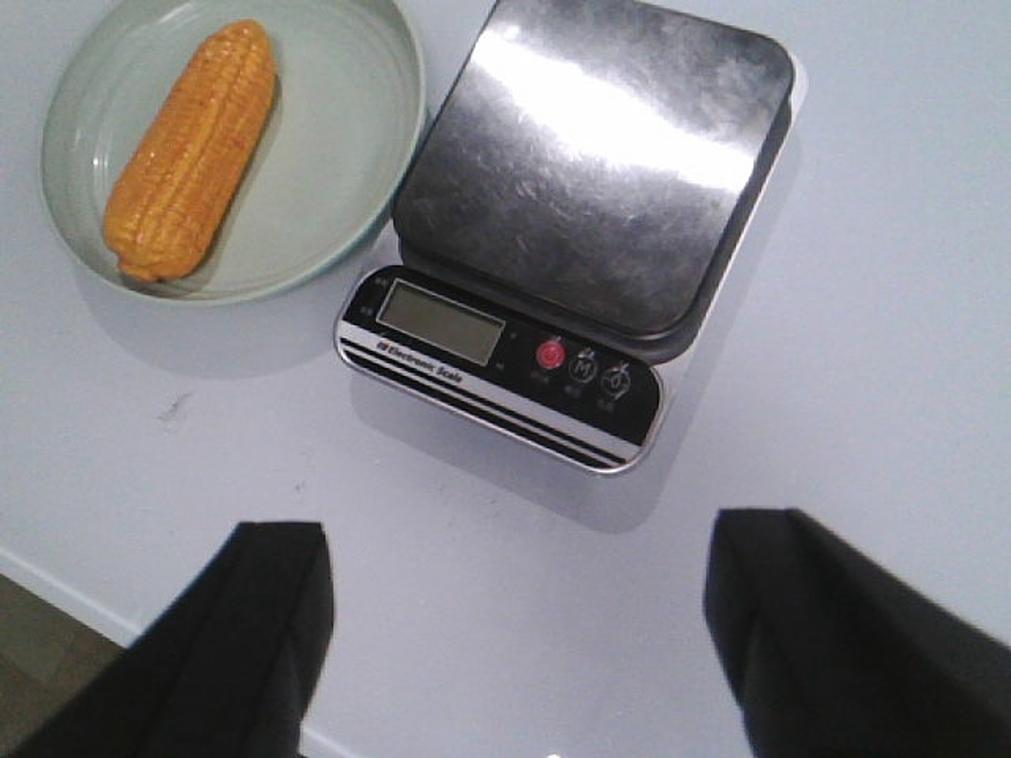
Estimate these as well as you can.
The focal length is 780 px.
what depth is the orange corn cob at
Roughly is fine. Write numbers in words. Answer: Thirty-five centimetres.
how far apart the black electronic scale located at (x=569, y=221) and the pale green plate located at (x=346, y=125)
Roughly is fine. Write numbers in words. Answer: Fourteen centimetres.
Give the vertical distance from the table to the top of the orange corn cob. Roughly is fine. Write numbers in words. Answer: Five centimetres.
